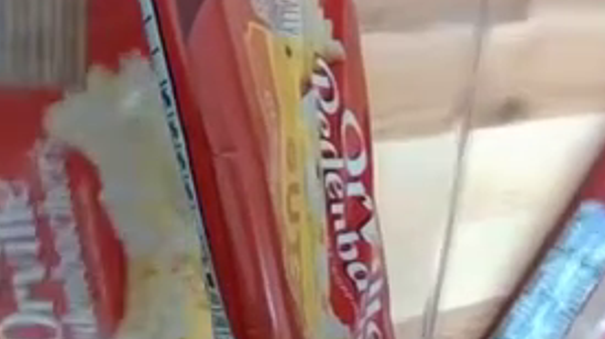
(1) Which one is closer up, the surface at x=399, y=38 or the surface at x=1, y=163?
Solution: the surface at x=1, y=163
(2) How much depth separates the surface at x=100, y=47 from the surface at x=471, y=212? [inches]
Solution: 4.5 inches
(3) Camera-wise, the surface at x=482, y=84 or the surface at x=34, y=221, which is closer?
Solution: the surface at x=34, y=221
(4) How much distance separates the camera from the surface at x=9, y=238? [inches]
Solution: 8.7 inches
